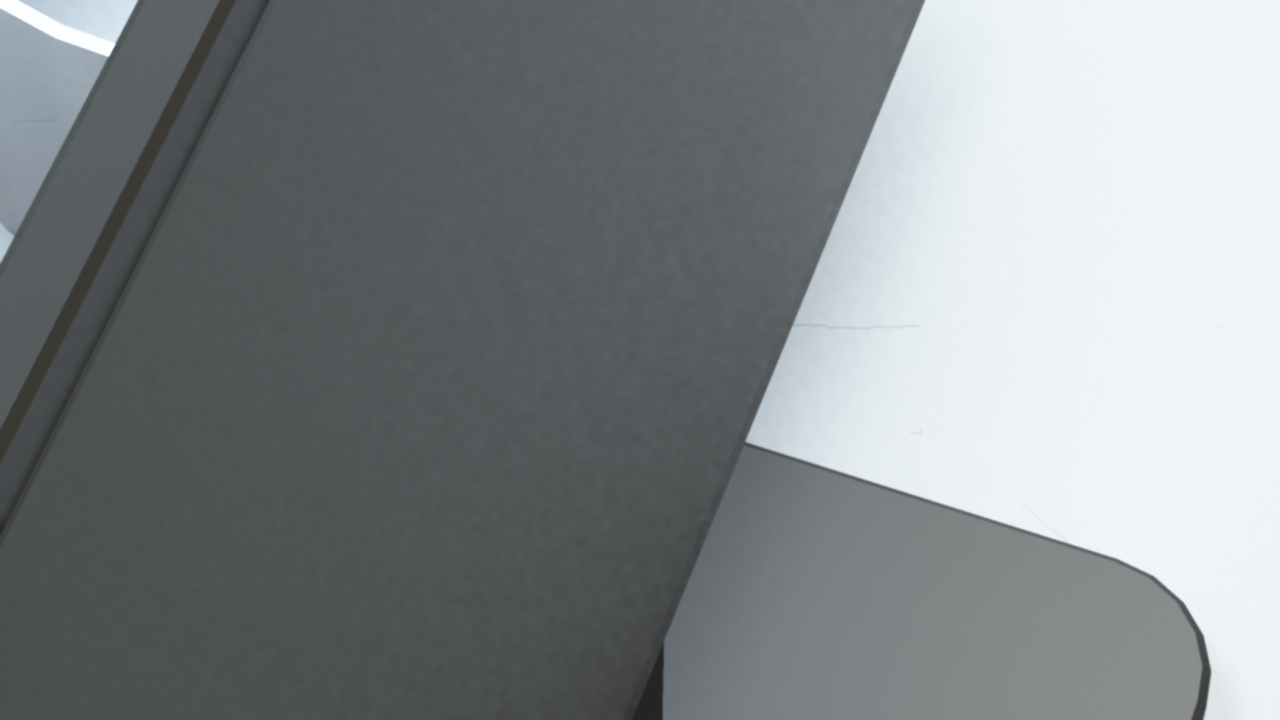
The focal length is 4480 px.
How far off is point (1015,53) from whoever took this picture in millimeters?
Roughly 948 mm.
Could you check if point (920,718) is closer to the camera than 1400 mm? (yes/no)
Yes.
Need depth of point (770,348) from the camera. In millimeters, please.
Roughly 736 mm.
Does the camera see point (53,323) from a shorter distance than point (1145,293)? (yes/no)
Yes.
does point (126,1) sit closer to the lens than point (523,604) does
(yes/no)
No.
